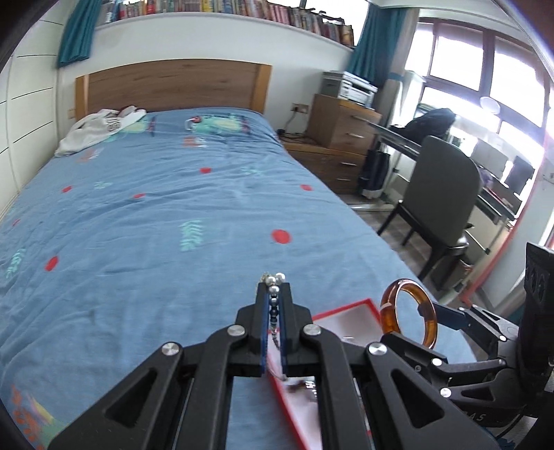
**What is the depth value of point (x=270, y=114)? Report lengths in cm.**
160.6 cm

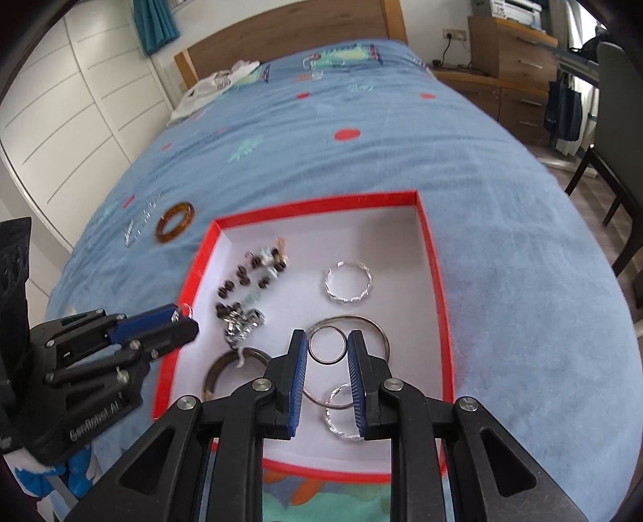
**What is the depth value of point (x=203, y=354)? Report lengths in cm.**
19.4 cm

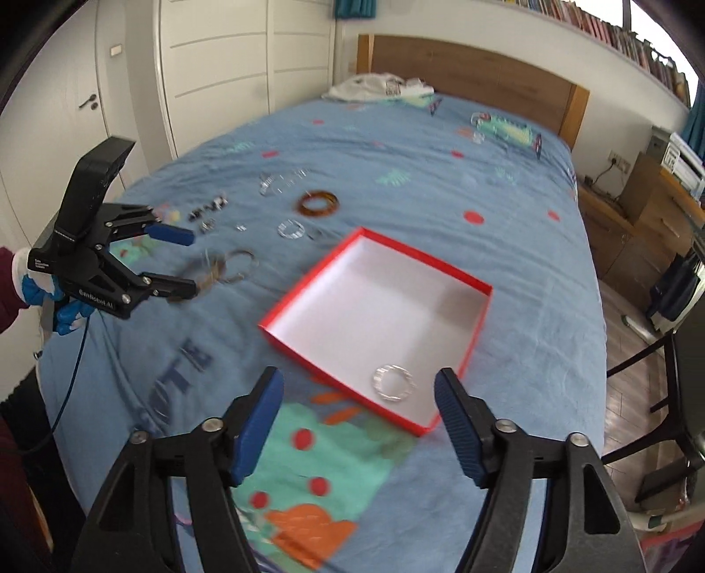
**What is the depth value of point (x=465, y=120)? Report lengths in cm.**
103.9 cm

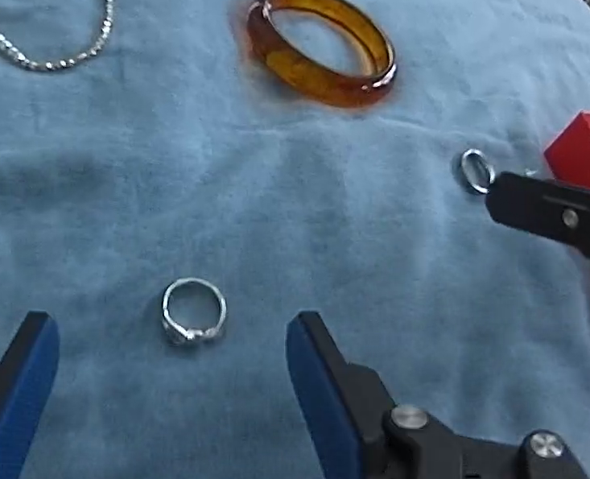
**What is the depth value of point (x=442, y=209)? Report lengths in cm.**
19.4 cm

